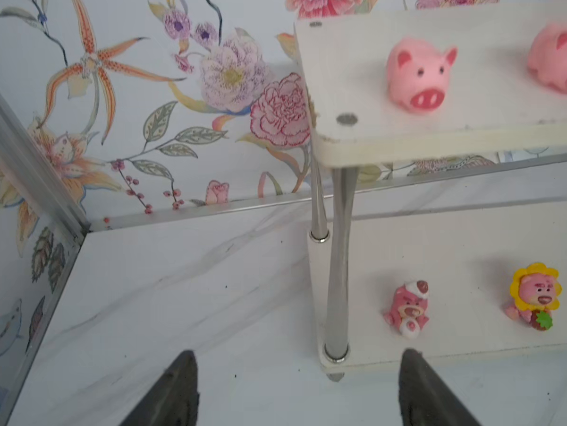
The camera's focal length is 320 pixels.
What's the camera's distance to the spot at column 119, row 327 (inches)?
19.3 inches.

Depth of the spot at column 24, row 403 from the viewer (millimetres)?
438 millimetres.

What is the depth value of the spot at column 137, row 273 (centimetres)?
55.2 centimetres.

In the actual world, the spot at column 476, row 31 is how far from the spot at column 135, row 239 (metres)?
0.585 metres.

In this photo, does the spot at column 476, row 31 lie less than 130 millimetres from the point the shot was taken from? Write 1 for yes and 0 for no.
0

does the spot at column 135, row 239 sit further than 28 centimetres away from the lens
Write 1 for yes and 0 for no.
1

